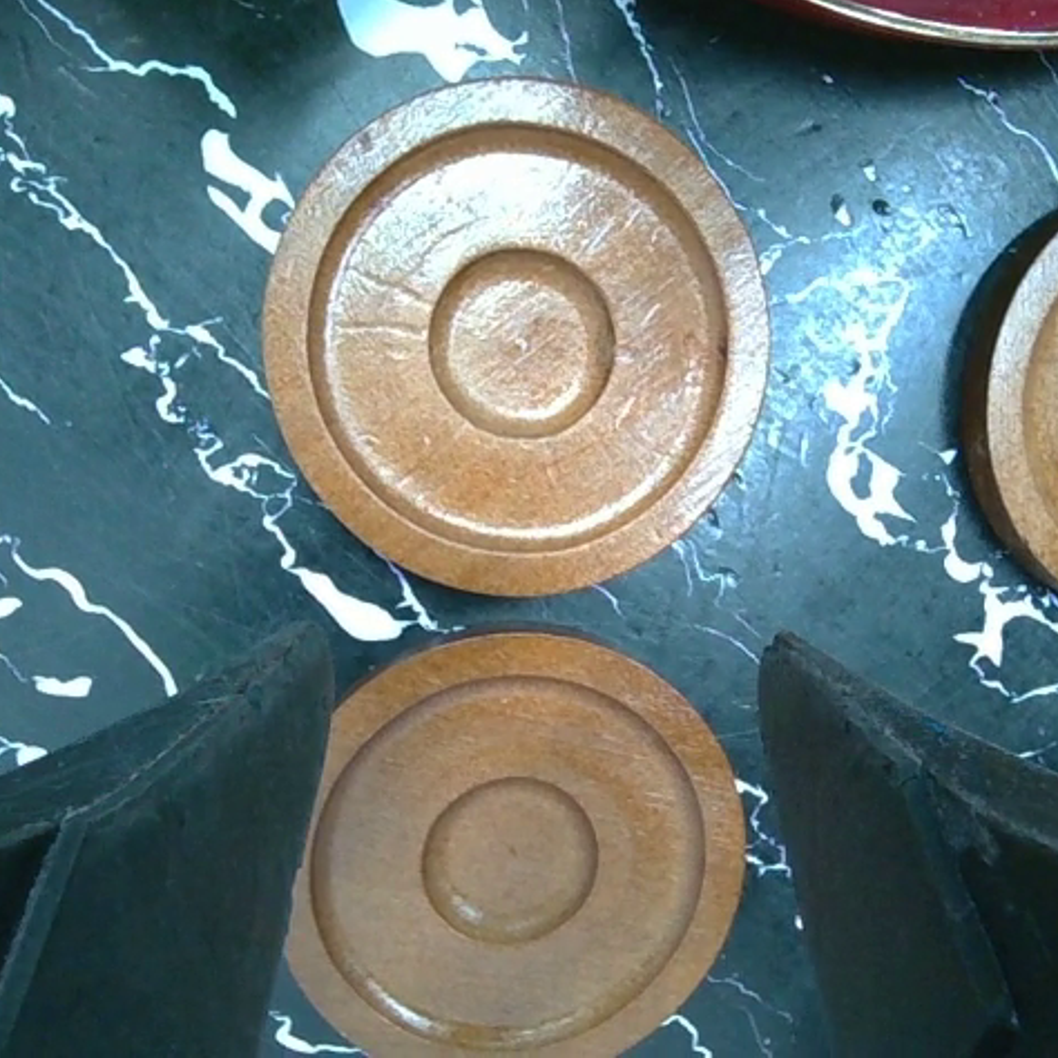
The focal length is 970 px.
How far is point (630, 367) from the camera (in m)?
0.213
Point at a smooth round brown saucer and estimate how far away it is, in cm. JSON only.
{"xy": [516, 331], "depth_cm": 21.1}
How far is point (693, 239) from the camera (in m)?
0.210
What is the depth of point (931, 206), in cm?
22.8
